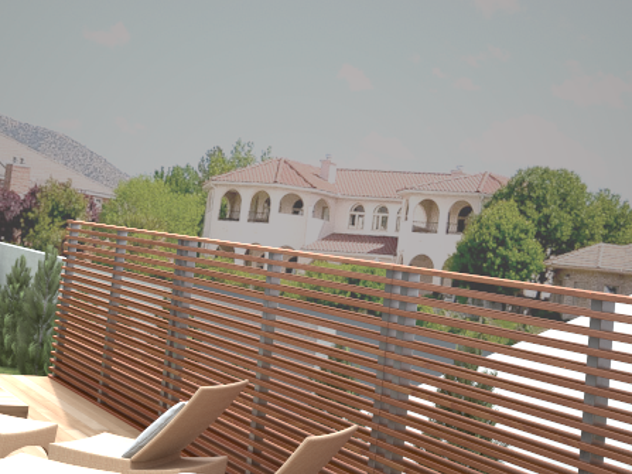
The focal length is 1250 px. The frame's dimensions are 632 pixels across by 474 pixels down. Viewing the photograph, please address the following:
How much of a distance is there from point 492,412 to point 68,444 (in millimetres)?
3327

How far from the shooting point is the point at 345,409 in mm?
8083

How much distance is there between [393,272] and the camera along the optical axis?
763 cm

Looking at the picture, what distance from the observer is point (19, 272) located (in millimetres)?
19381

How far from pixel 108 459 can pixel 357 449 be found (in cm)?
176

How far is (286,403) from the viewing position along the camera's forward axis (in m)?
8.68

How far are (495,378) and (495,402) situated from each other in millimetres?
185

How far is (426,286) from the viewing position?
23.6 ft

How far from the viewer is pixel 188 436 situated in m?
8.69

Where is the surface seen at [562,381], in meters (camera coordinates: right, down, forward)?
(1.16, 0.67, 6.06)

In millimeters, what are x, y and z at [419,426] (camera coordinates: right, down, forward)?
(573, 1043, 7152)

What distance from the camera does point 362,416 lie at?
309 inches

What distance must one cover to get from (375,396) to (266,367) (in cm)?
173

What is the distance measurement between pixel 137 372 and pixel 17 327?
6.74 meters

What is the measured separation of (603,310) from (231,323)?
425cm

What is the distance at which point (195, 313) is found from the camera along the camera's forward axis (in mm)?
10318

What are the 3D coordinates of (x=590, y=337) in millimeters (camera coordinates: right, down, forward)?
(1279, 459, 5952)

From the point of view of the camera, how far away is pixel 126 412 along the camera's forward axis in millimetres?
11595
